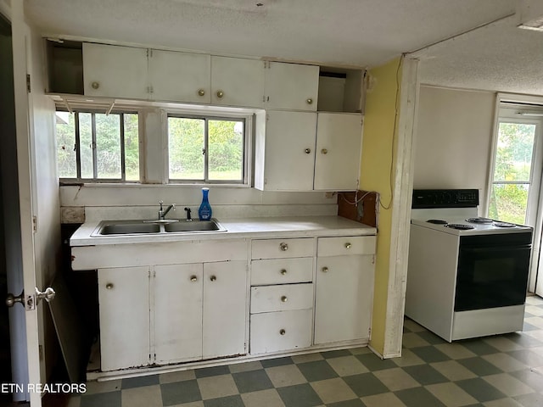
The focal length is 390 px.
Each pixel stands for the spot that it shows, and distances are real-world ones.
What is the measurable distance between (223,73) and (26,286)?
72.4 inches

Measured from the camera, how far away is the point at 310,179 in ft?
9.73

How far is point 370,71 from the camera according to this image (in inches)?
115

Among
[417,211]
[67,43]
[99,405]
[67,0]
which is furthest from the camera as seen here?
[417,211]

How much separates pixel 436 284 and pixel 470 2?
2.16 m

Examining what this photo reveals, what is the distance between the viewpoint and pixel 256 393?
2.34 m

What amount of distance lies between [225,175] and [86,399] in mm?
1790

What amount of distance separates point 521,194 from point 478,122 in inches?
41.8

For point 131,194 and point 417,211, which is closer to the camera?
point 131,194

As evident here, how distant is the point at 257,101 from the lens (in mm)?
2773

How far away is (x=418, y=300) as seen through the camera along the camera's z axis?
11.0 feet

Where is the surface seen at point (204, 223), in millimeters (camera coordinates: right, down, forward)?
(-514, 152, 2941)

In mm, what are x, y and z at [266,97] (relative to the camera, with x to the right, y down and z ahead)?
(-34, -768, 2783)

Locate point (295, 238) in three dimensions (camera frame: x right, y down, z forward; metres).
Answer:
(0.17, 0.25, 2.71)

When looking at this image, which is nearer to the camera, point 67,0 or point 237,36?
point 67,0

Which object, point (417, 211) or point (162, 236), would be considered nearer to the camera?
point (162, 236)

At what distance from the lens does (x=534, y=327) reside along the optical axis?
11.2 ft

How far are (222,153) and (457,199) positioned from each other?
222cm

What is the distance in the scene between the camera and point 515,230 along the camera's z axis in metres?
3.09

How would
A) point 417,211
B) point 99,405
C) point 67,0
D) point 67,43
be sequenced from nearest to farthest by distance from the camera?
point 67,0
point 99,405
point 67,43
point 417,211

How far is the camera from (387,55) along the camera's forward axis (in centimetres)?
261

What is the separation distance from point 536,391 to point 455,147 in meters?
2.10

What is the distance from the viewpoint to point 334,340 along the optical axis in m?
2.89
